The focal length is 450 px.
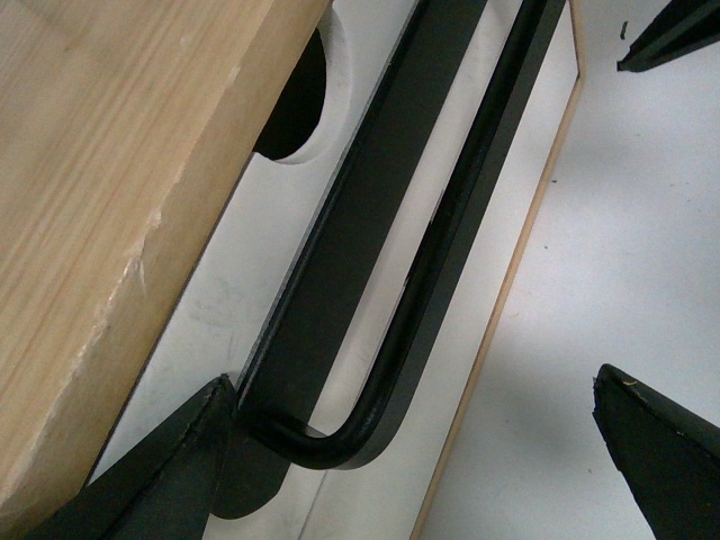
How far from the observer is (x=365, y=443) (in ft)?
0.30

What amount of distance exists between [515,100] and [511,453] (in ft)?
0.59

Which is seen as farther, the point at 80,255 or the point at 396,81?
the point at 396,81

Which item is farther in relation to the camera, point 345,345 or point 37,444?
point 345,345

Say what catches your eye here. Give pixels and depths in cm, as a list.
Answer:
- bar handle [339,444]: 9.5 cm
- backplate [327,339]: 11.7 cm

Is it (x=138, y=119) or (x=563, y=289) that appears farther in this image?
(x=563, y=289)

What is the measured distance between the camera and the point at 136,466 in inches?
2.80

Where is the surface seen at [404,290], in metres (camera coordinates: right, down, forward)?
(0.010, 0.003, 0.104)

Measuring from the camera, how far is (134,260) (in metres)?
0.08

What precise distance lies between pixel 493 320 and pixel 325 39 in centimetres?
18.1

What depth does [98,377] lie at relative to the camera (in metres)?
0.08

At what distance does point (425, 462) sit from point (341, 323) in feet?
0.43

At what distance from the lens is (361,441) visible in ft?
0.31

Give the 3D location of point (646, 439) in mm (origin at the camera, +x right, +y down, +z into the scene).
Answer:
(54, 30, 83)

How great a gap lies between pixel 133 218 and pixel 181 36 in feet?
0.16

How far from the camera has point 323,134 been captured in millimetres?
110

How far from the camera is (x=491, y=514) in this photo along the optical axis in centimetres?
22.4

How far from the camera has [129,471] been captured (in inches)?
2.76
